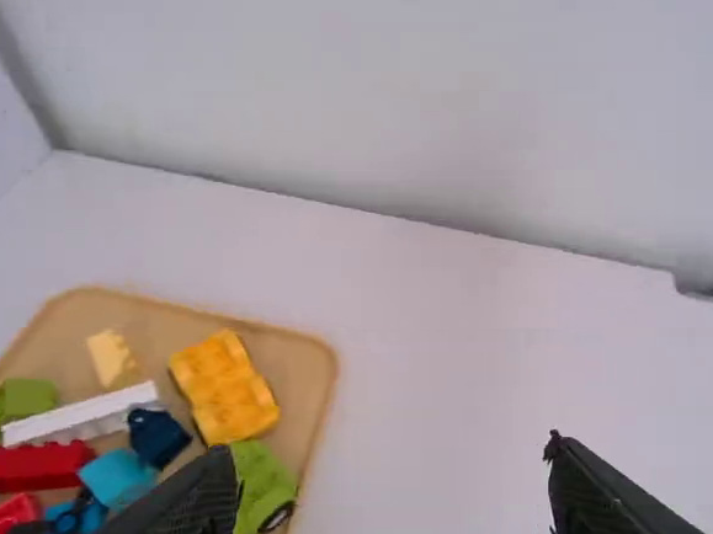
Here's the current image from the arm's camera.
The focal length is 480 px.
To grasp the white bar, the jaws have to slide left.
The white bar sits 33 cm from the camera.
Measured at the fingertips, my distance to the pale yellow block is 35 cm.
